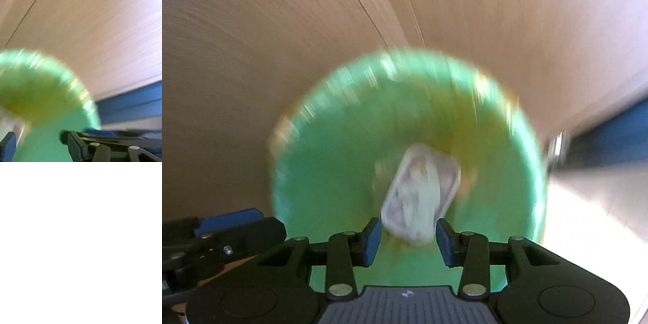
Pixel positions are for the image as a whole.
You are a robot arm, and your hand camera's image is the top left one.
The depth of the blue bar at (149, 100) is 0.519 metres.
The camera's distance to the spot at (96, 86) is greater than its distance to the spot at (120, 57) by 0.127 metres.
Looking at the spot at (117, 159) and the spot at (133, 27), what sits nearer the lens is the spot at (117, 159).
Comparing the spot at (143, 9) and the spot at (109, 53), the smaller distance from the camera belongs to the spot at (143, 9).
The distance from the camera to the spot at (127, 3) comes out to 0.310 metres.
